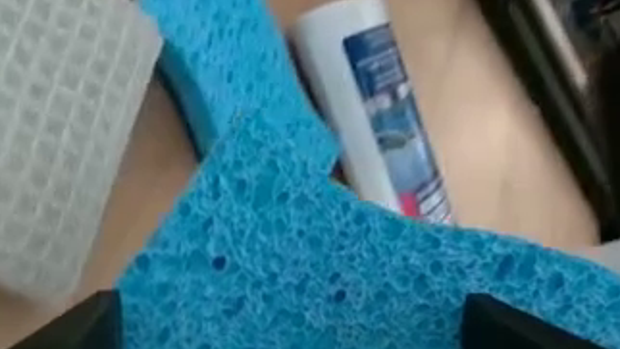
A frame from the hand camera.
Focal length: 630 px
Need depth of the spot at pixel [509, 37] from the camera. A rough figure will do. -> 0.47 m
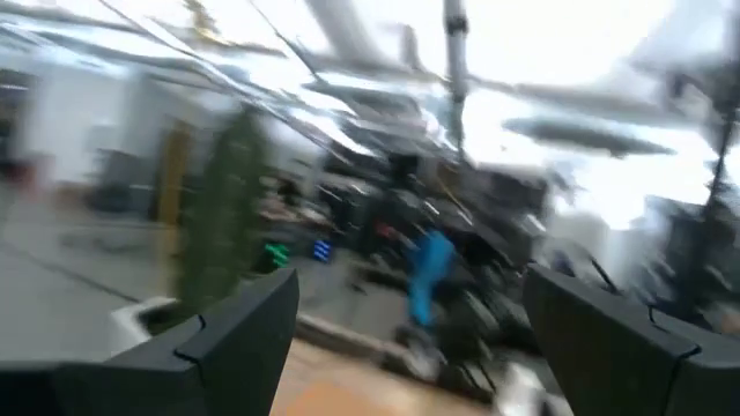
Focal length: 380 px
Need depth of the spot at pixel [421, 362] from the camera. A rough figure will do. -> 0.81 m
